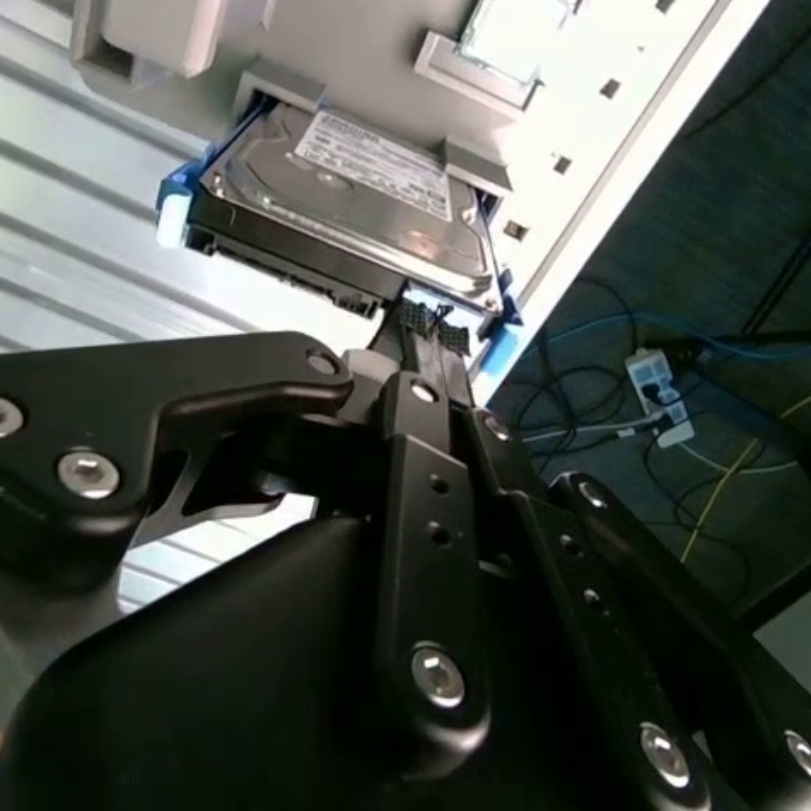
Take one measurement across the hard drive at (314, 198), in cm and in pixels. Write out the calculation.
Real span ≈ 9.7 cm
Edge pixels: (215, 160), (496, 270)
Span in the image = sqrt((496 - 215)^2 + (270 - 160)^2) = 302 px
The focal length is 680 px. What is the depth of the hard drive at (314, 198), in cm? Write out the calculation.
Distance from the camera = focal length * real span / span in the image = 680 * 9.7 / 302 = 21.8 cm
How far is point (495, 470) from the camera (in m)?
0.113
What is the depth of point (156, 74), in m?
0.296
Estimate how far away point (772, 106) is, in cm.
105.8
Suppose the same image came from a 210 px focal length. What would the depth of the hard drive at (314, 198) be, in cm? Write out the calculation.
Distance from the camera = focal length * real span / span in the image = 210 * 9.7 / 302 = 6.7 cm
